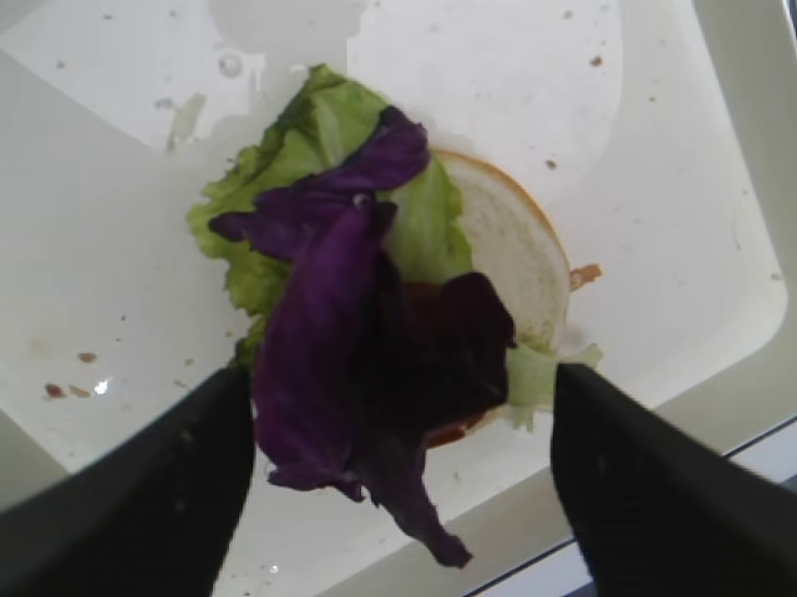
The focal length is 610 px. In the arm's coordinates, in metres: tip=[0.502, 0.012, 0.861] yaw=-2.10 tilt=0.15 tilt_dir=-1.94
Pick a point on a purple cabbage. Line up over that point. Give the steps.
Purple cabbage: pixel (349, 362)
Where the gripper would land: (401, 398)
Gap right in the image ≈ -0.010 m
Gap up in the image ≈ 0.005 m
Image right, in the arm's axes = (cos(yaw), sin(yaw)) = (cos(-2.10), sin(-2.10)) = (-0.505, -0.863)
Image up, in the arm's axes = (-sin(yaw), cos(yaw)) = (0.863, -0.505)
Move = gap right · image right + gap up · image up = -0.010 · (-0.505, -0.863) + 0.005 · (0.863, -0.505) = (0.009, 0.006) m
New position = tip + move = (0.502, 0.012) + (0.009, 0.006) = (0.511, 0.018) m
Length of the move = √(0.009² + 0.006²) = 0.011 m
Lined up already (within 0.02 m)? 0.011 < 0.02, so yes
